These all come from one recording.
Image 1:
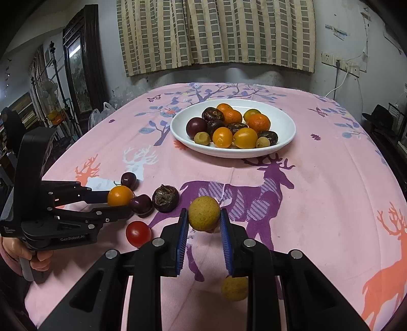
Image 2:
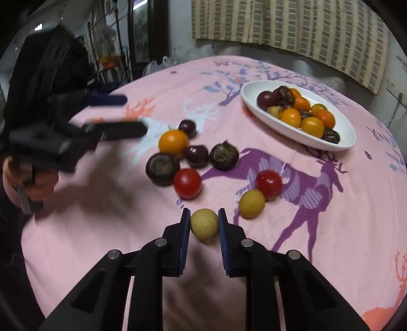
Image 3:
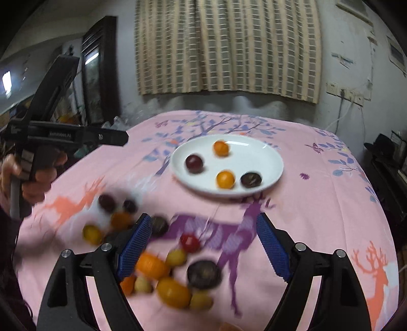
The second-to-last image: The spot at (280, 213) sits 15 centimeters from the camera.
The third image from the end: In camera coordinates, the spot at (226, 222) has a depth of 10 centimeters.
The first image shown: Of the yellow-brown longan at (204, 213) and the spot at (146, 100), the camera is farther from the spot at (146, 100).
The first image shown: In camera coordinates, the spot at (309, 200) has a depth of 18 centimeters.
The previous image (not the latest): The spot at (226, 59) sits 55 centimeters from the camera.
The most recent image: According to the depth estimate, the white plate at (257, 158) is 38 centimeters from the camera.
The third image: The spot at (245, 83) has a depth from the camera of 90 centimeters.
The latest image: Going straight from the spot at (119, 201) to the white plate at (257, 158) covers 33 centimeters.
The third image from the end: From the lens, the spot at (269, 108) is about 34 centimeters away.
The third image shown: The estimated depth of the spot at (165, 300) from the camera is 12 centimeters.
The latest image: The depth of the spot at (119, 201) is 29 centimeters.
